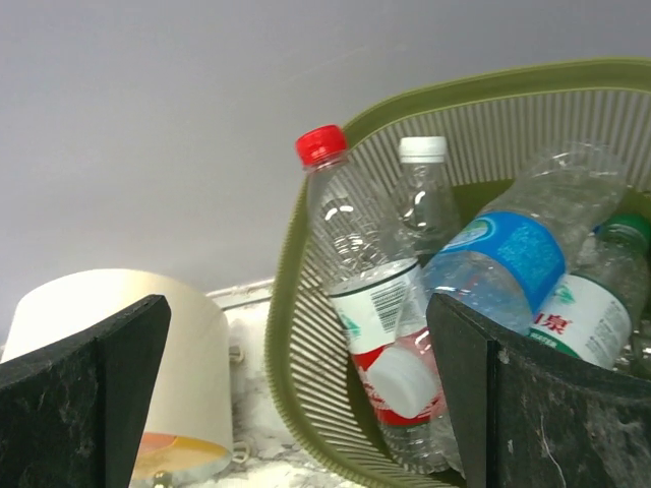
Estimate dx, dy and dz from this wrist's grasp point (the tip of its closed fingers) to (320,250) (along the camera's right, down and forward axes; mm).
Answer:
(7, -15, 133)

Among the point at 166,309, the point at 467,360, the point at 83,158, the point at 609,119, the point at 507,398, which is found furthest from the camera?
the point at 83,158

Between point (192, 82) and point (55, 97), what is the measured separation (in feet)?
0.395

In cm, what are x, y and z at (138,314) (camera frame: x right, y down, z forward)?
(-5.3, 2.0, 12.3)

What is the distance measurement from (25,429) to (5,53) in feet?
1.212

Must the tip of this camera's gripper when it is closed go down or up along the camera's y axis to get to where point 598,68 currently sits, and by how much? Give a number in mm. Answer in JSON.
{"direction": "up", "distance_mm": 119}

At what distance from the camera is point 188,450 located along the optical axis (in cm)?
40.7

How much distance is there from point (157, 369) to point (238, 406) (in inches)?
18.67

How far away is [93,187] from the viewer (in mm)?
465

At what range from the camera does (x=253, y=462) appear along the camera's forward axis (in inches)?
20.89

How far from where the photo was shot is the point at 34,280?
0.630m

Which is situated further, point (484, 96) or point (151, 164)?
point (151, 164)

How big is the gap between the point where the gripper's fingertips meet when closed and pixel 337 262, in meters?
0.129

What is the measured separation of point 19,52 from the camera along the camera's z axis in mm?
333

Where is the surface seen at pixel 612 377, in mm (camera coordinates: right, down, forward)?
(50, 24, 78)

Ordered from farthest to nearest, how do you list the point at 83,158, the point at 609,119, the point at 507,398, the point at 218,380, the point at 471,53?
the point at 218,380 > the point at 83,158 > the point at 471,53 > the point at 609,119 > the point at 507,398

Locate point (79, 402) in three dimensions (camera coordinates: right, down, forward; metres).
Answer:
(-0.052, 0.034, 0.092)

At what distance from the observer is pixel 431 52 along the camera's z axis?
1.146 ft

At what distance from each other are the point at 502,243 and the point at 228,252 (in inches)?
16.55

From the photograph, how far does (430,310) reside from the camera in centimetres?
14.7

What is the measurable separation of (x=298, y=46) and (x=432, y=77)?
114 mm

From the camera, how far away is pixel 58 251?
0.566 meters

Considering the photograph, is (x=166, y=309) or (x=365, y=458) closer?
(x=166, y=309)

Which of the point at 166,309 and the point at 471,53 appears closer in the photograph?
the point at 166,309

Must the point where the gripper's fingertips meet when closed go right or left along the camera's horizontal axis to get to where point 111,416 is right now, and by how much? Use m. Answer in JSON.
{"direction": "left", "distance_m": 0.042}

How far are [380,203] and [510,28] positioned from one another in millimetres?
179

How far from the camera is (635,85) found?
0.801 feet
